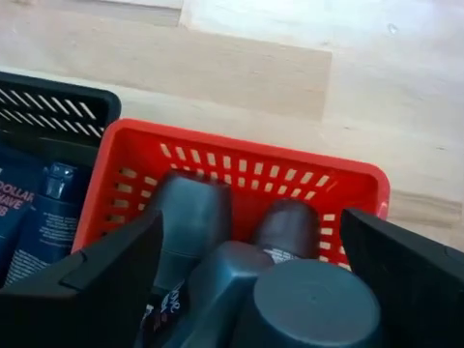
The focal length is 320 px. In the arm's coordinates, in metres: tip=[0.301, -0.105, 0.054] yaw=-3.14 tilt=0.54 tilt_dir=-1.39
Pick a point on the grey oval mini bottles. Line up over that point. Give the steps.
Grey oval mini bottles: pixel (197, 217)
Spot straight below the gripper: (260, 226)
Error right in the picture ~ -0.027 m
Error up in the picture ~ 0.003 m
Picture right, in the arm's axes = (cos(yaw), sin(yaw)) = (cos(-3.14), sin(-3.14)) = (-1.000, -0.002)
Picture up, in the arm's axes = (-sin(yaw), cos(yaw)) = (0.002, -1.000)
Move = error right * picture right + error up * picture up = -0.027 * (-1.000, -0.002) + 0.003 * (0.002, -1.000) = (0.027, -0.003) m
Target = tip + move = (0.301, -0.105) + (0.027, -0.003) = (0.328, -0.108) m
Length of the move = sqrt(0.027**2 + (-0.003)**2) = 0.027 m
Lined up before the move (within 0.02 m)? 0.027 >= 0.02, so no
